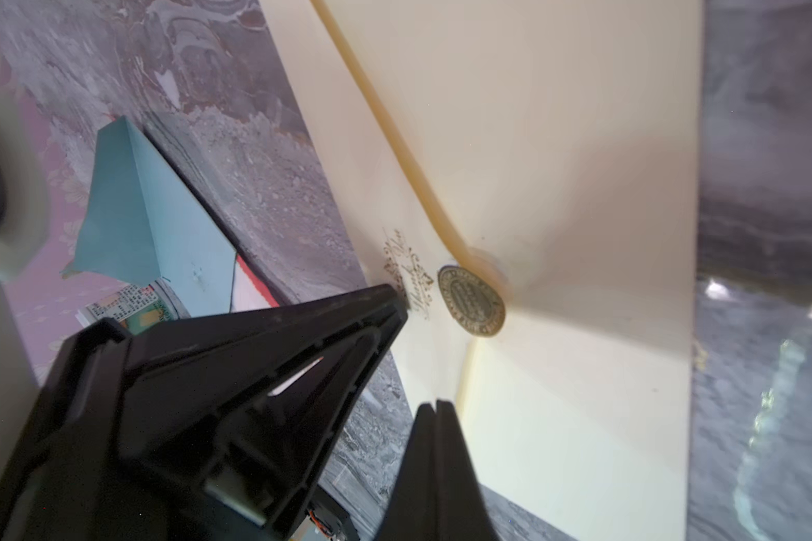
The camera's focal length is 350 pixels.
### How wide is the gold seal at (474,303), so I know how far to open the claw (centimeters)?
2.6

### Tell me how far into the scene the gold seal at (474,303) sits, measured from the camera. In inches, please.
4.5

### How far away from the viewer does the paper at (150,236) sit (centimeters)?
31.7

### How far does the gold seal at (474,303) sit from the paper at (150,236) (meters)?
0.339

